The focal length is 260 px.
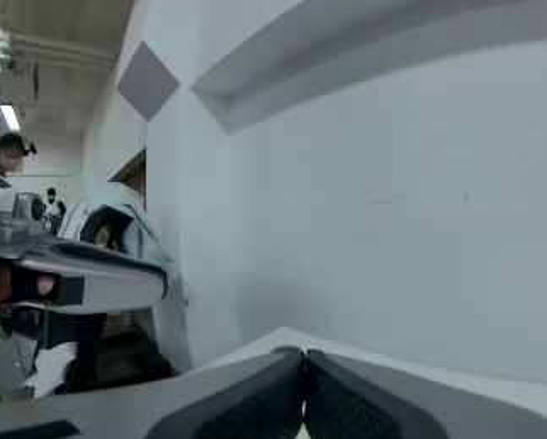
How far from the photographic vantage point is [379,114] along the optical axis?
0.51 metres

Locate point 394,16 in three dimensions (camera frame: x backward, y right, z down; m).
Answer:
(-0.458, 0.261, -0.471)

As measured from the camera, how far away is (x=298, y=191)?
697 mm

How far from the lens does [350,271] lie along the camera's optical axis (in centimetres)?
58.5

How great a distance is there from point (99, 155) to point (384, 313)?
3.27 m

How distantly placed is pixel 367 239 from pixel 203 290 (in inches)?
23.38

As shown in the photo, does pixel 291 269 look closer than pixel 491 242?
No

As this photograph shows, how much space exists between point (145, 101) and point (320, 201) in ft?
2.89

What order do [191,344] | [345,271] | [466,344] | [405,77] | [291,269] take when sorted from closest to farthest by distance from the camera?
[466,344] → [405,77] → [345,271] → [291,269] → [191,344]

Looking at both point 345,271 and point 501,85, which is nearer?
point 501,85

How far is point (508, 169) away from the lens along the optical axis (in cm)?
33.3

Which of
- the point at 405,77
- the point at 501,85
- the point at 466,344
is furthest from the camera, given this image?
the point at 405,77

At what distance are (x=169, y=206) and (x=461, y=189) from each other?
86.2 cm

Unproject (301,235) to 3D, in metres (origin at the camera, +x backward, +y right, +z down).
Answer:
(-0.695, 0.076, 0.044)

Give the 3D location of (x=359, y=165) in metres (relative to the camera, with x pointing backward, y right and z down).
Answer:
(-0.558, 0.194, -0.124)

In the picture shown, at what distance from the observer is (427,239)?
1.481ft

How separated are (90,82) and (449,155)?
4.42 m

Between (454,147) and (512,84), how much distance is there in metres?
0.16

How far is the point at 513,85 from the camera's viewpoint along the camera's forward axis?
1.014ft

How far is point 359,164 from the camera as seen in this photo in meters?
0.56

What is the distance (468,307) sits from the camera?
0.39 m

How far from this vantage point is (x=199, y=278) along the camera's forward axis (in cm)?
86.5
